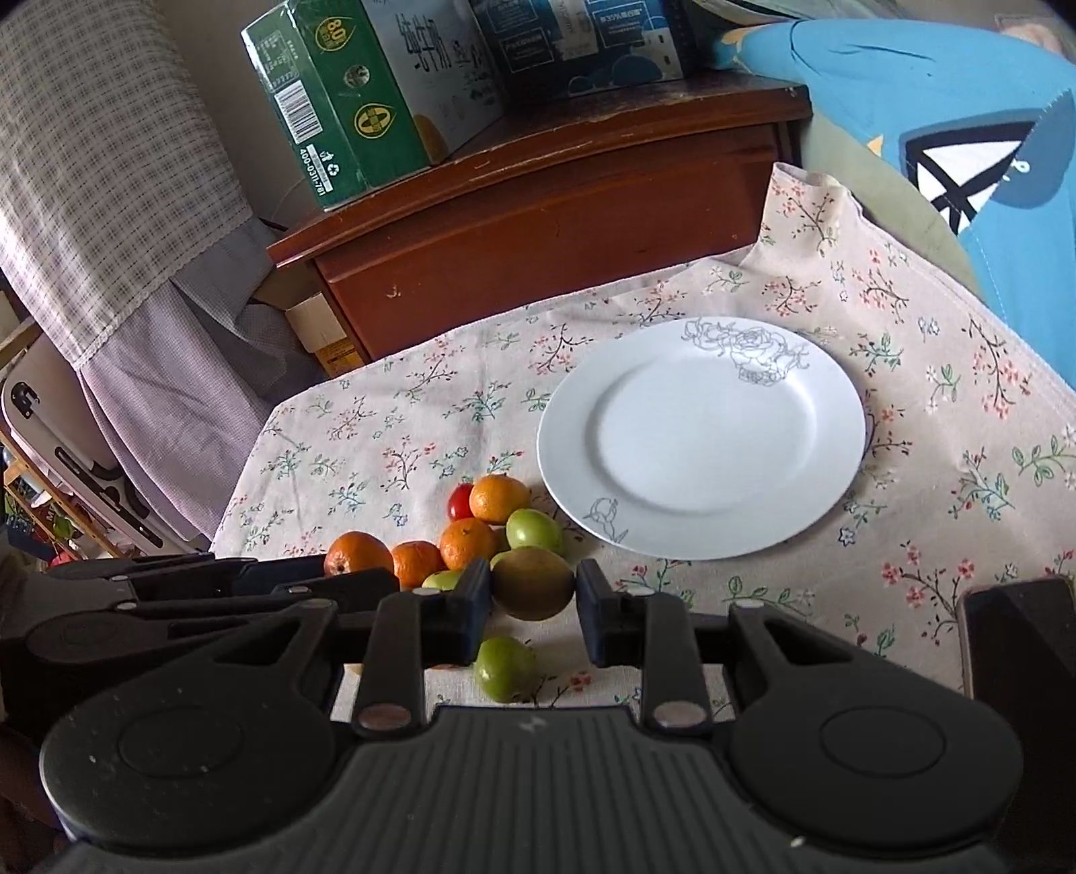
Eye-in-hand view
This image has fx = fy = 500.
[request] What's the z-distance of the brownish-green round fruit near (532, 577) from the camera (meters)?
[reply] 0.136 m.
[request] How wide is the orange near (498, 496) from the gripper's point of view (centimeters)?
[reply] 3.5 cm.
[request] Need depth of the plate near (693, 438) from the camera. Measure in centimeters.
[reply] 29.0 cm.
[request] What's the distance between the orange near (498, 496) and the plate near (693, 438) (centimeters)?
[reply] 12.0 cm.
